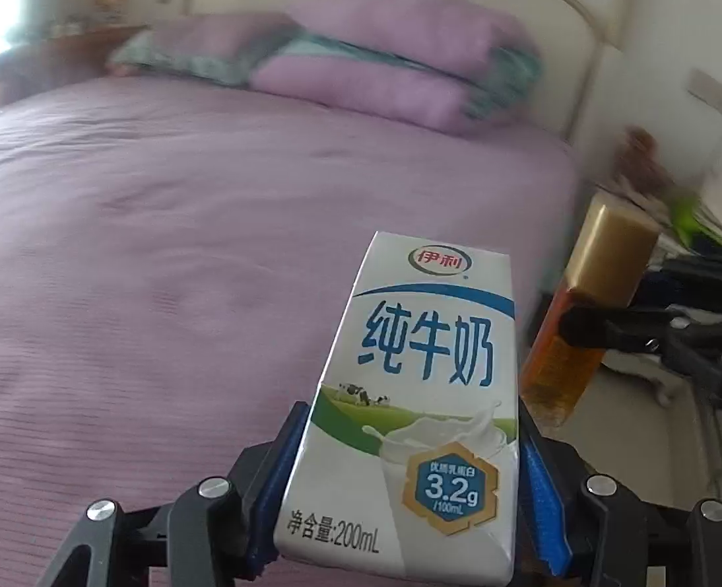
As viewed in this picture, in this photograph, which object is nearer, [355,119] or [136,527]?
[136,527]

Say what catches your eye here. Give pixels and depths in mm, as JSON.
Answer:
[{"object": "milk carton", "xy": [405, 428], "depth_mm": 89}, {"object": "purple bed", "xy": [108, 263], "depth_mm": 252}]

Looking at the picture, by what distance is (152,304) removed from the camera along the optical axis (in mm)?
227

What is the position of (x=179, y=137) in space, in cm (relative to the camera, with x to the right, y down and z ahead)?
(-27.8, -23.5, 53.8)

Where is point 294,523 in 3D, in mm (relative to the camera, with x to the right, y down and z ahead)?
(-14, 46, 71)

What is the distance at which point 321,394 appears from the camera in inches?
3.74

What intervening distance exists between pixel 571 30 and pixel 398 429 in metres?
1.26

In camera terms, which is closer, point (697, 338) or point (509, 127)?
point (697, 338)

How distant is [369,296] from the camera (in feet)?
0.39

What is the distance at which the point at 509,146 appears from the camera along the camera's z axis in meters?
0.77

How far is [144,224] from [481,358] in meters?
0.30

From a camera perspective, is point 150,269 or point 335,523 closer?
point 335,523

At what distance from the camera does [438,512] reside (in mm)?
74

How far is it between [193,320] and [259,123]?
1.746 ft

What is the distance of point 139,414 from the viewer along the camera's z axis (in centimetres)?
16.3

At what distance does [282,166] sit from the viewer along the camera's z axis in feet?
1.53

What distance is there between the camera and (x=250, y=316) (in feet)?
0.78

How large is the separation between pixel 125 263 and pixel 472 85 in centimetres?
72.3
